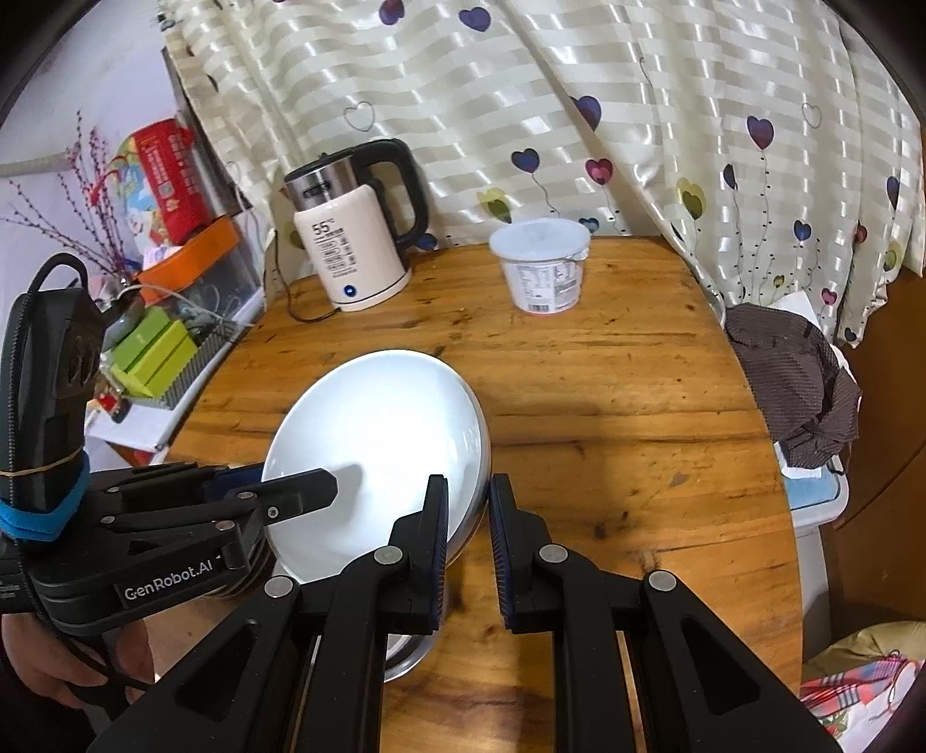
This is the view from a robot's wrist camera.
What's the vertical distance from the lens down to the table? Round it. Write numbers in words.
Twenty-six centimetres

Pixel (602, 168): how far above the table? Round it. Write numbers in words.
Eleven centimetres

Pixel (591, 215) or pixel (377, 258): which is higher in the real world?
Pixel (377, 258)

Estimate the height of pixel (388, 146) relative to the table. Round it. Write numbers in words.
Twenty-two centimetres

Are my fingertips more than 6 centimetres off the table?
Yep

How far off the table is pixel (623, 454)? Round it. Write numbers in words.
Zero centimetres

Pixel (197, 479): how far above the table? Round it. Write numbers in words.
Sixteen centimetres

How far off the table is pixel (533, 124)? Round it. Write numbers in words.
Twenty centimetres

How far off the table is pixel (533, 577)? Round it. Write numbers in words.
Seventeen centimetres

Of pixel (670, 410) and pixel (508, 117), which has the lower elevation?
Pixel (670, 410)

